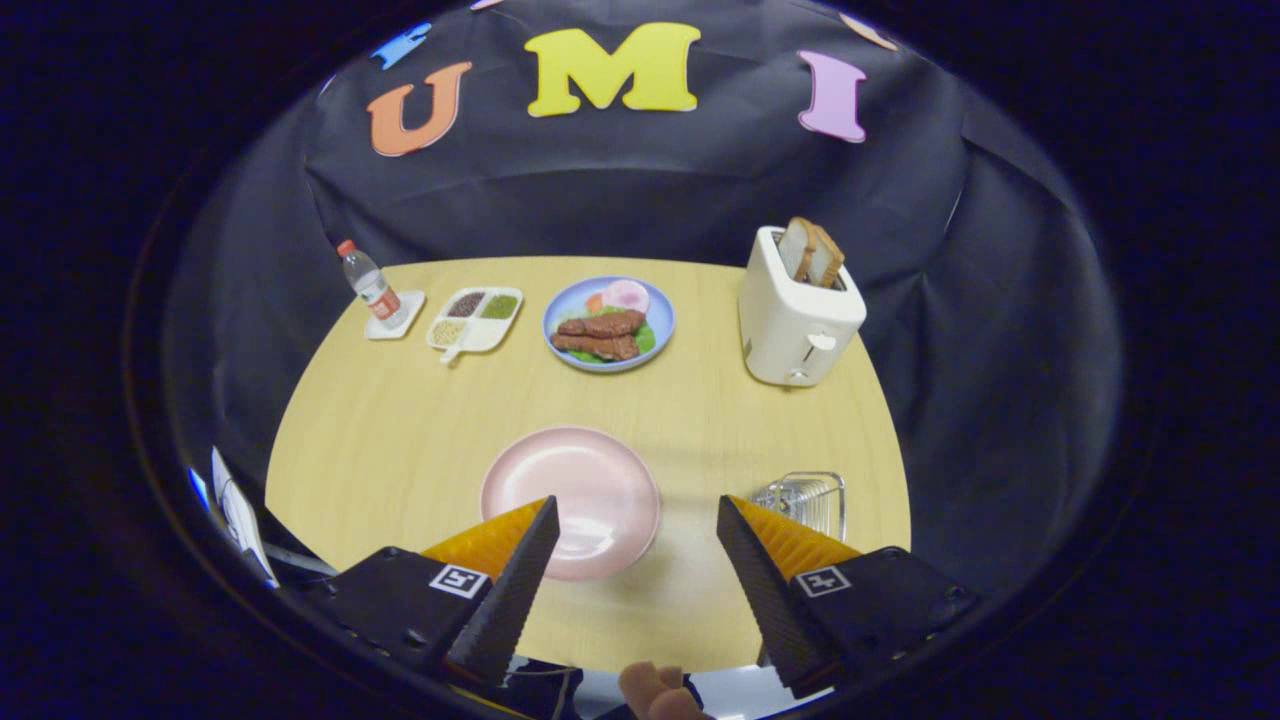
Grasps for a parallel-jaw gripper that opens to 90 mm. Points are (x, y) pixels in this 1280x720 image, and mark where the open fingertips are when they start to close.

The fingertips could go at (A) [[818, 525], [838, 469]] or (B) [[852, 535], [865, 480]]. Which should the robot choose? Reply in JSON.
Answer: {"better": "A", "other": "misses"}

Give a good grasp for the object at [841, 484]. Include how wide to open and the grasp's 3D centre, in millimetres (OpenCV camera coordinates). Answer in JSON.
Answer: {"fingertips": [[811, 502], [851, 501]], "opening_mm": 54, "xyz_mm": [192, 162, 270]}

